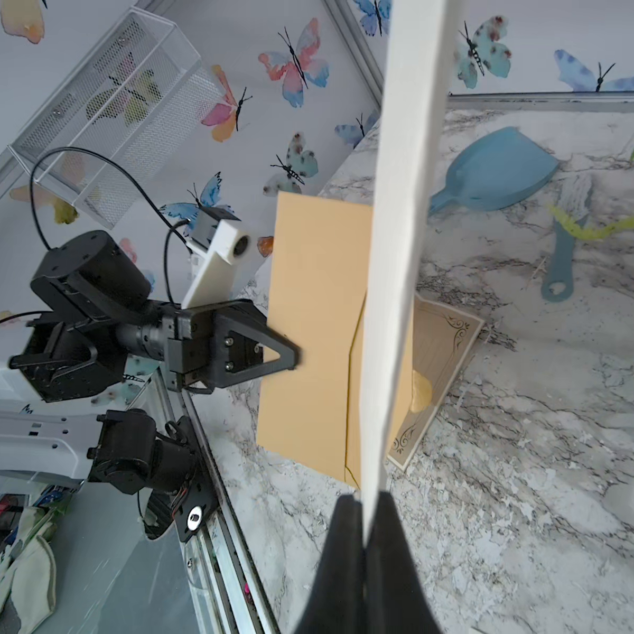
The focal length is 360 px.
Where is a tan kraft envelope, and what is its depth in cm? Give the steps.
Position in the image: (307, 421)
Edge pixels: (307, 465), (320, 198)
Size in the image = √((320 - 307)² + (465 - 198)²) = 267 px
Actual size ≈ 20.9 cm
Depth = focal length × actual size / size in the image = 360 × 20.9 / 267 = 28.2 cm
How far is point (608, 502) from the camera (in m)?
0.29
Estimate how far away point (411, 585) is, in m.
0.07
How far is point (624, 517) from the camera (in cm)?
27.7
